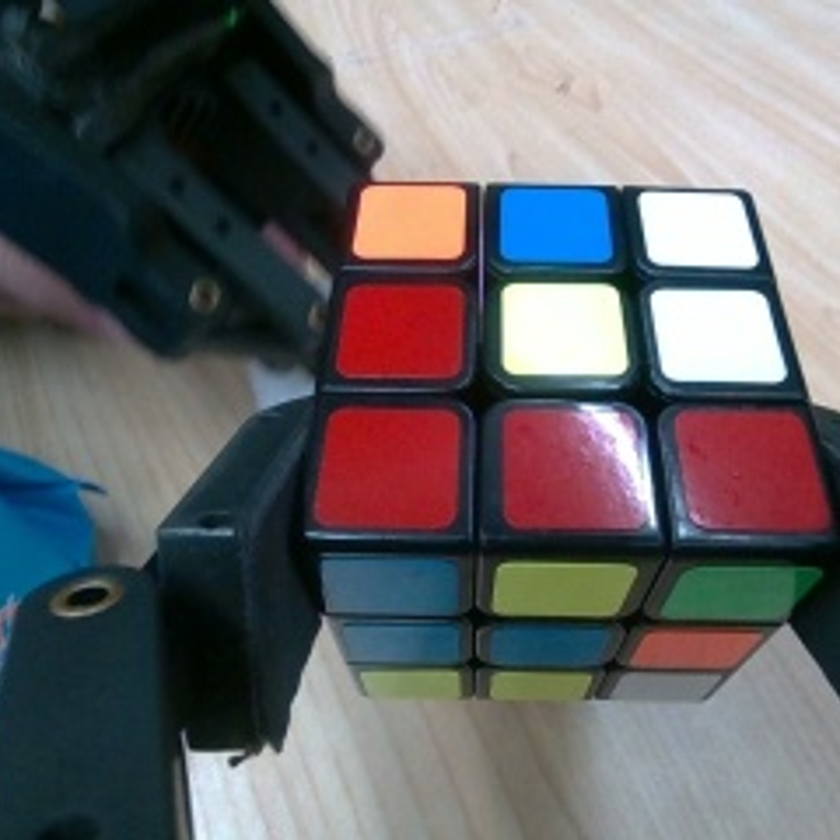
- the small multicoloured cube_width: 48 mm.
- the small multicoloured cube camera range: 67 mm.
